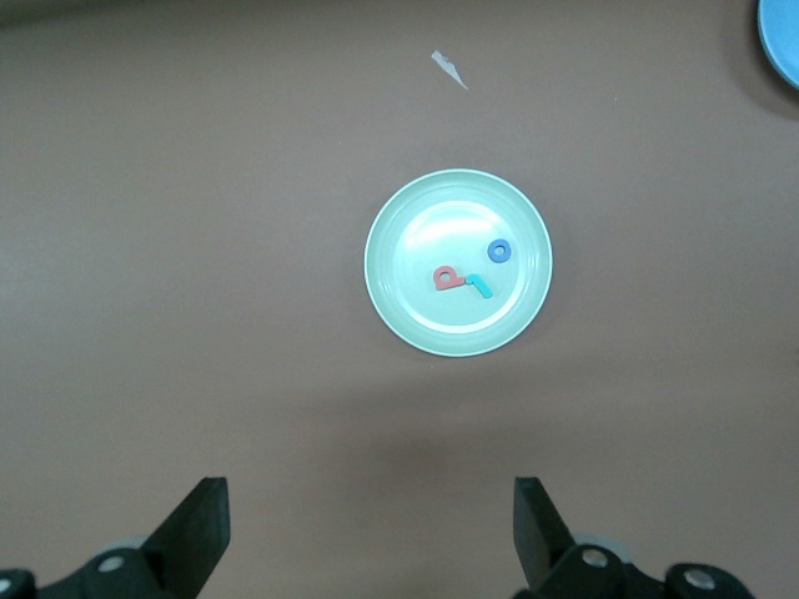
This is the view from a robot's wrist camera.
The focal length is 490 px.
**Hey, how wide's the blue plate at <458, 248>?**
7.8 in.

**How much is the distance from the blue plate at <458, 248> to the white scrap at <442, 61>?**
8.1 in.

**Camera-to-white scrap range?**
20.7 in.

